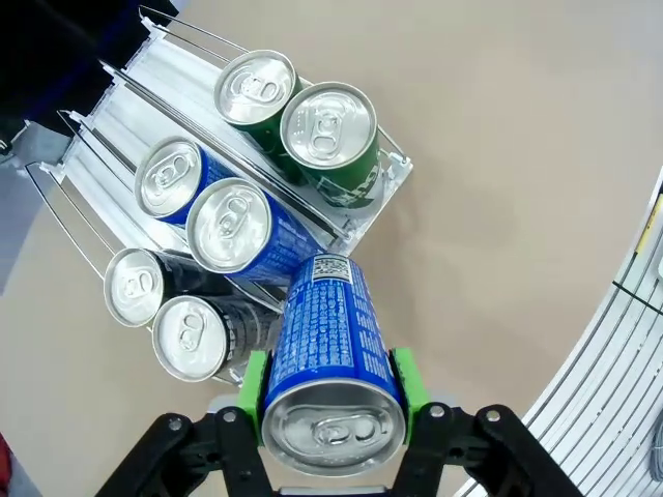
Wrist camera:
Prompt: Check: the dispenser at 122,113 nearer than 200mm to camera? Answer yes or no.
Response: no

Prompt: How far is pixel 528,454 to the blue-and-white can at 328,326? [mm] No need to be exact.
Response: ~82mm

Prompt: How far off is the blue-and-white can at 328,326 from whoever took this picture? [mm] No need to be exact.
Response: ~136mm

